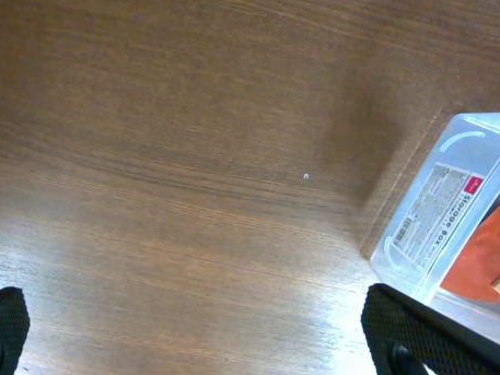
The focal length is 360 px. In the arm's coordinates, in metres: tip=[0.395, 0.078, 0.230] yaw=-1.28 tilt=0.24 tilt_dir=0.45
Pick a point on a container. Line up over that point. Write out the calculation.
Container: at (483, 168)
Where the gripper would land: (207, 159)
Error right in the picture: about 0.193 m
Error up in the picture: about 0.009 m, after correcting for the viewing angle (in raw pixels, the point is below the landing spot)
Picture right, in the arm's axes = (cos(yaw), sin(yaw)) = (cos(-1.28), sin(-1.28)) = (0.287, -0.958)
Picture up, in the arm's axes = (-sin(yaw), cos(yaw)) = (0.958, 0.287)
Move = error right * picture right + error up * picture up = 0.193 * (0.287, -0.958) + 0.009 * (0.958, 0.287) = (0.064, -0.182) m
New position = tip + move = (0.395, 0.078) + (0.064, -0.182) = (0.459, -0.104) m
Length of the move = sqrt(0.064^2 + (-0.182)^2) = 0.193 m
Lined up already (within 0.02 m)? 0.193 >= 0.02, so no
